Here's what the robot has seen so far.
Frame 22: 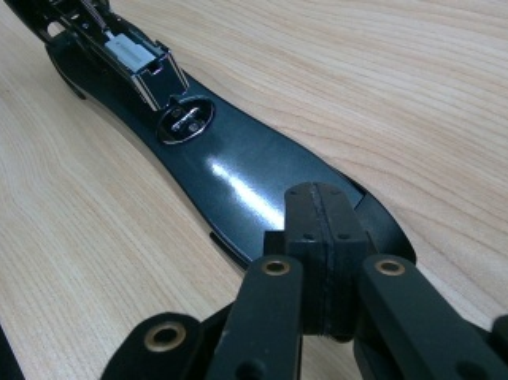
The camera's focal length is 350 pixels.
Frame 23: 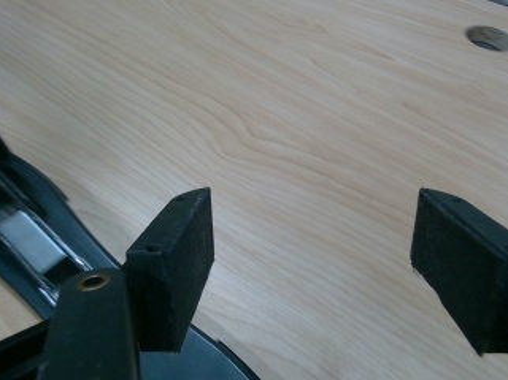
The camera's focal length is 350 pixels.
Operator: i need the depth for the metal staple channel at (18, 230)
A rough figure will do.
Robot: About 16 cm.
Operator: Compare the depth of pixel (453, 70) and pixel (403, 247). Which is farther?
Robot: Pixel (453, 70) lies farther out.
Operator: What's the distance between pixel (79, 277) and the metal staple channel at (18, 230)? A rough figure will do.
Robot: 12 cm or so.
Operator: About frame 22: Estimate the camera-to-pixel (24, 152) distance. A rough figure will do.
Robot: 20 cm or so.
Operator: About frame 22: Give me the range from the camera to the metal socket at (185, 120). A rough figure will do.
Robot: It's roughly 15 cm from the lens.
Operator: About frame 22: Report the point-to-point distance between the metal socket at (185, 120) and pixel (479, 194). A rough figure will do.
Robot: Straight line: 12 cm.
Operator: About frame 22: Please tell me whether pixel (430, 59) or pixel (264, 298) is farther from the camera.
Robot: Pixel (430, 59) is the farther one.
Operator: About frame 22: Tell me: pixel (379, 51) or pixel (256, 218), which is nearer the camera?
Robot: Going with pixel (256, 218).
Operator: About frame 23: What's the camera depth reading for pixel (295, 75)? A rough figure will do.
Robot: It's roughly 30 cm from the lens.
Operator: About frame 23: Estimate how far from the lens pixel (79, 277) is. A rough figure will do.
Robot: Close to 7 cm.
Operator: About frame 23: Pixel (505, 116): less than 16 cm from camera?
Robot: No
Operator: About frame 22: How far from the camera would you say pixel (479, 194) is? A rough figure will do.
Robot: 12 cm, roughly.
